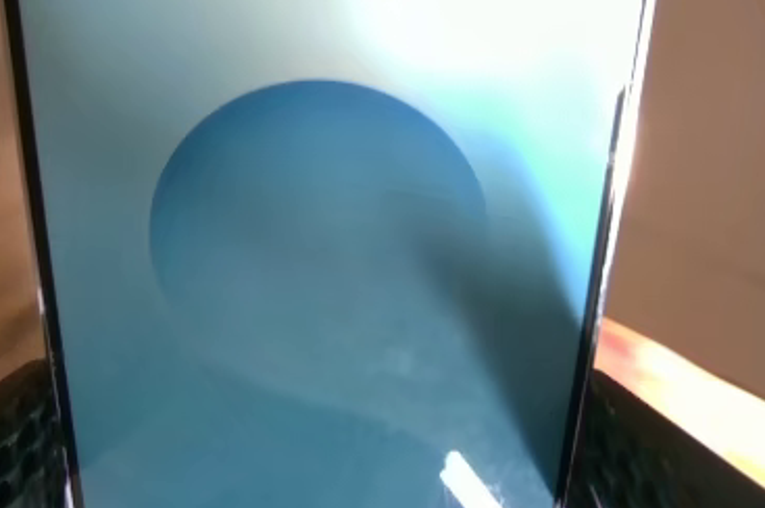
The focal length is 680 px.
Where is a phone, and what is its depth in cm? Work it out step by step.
Pixel: (330, 3)
Edges: (26, 175), (622, 175)
Apparent size = 622 - 26 = 596 px
True size ≈ 7.1 cm
Distance = focal length × true size / apparent size = 680 × 7.1 / 596 = 8.1 cm
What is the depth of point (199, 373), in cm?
8.9
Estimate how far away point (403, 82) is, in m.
0.077
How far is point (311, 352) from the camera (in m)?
0.088
